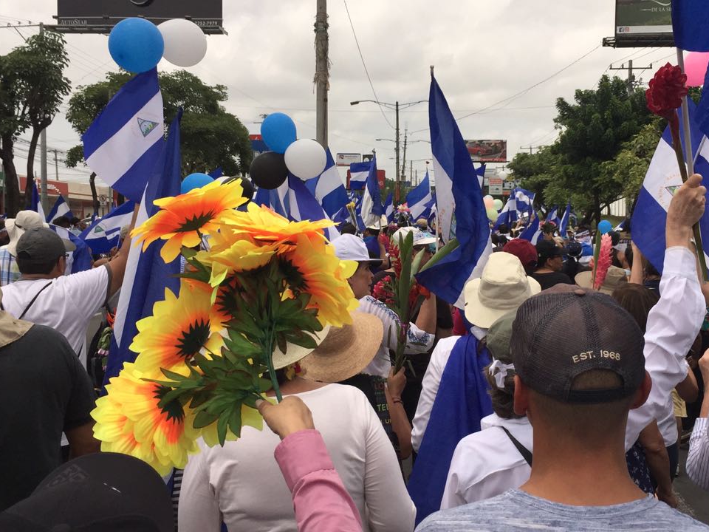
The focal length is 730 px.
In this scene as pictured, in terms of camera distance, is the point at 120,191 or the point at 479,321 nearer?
the point at 479,321

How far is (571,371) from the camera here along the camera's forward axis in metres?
1.26

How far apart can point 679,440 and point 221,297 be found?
13.7 feet

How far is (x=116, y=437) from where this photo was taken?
64.2 inches

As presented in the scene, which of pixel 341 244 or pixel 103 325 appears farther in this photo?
pixel 103 325

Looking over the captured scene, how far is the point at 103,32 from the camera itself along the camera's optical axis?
26581 millimetres

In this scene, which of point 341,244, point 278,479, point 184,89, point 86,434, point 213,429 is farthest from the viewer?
point 184,89

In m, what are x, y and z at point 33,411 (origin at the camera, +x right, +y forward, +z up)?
(-1.11, 2.61, -0.50)

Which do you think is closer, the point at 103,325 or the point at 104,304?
the point at 104,304

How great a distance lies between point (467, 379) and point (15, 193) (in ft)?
86.8

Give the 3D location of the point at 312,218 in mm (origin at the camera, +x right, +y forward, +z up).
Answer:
(-413, 7228, 467)

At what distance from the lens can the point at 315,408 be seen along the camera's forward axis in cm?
219

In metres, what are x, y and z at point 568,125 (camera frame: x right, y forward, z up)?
(9.84, 33.26, 6.44)

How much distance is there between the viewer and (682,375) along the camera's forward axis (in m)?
1.98

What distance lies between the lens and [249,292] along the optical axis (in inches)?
66.2

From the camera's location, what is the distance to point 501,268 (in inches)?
120

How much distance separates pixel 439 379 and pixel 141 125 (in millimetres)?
2858

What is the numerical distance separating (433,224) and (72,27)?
59.0 feet

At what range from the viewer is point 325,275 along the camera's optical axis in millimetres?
1692

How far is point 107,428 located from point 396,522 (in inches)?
39.7

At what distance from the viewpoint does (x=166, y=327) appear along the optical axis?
166cm

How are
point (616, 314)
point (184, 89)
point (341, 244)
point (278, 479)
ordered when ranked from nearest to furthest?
point (616, 314) < point (278, 479) < point (341, 244) < point (184, 89)

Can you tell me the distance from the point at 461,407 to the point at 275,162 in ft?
15.9
